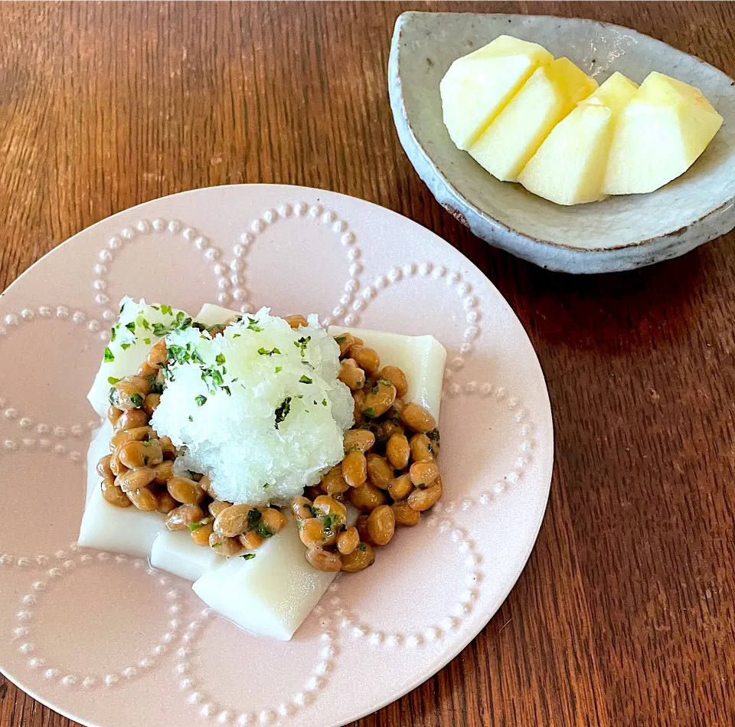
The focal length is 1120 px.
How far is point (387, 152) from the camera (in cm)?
51.5
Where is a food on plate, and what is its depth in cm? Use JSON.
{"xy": [259, 452], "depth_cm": 39.2}
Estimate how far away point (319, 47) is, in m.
0.551
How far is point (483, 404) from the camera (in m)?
0.417
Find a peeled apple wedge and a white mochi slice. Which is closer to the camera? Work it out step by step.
Peeled apple wedge: at (579, 148), depth ≈ 43.7 cm
White mochi slice: at (266, 587), depth ≈ 37.6 cm
Compare the depths: 37.6 < 43.7
Closer: white mochi slice
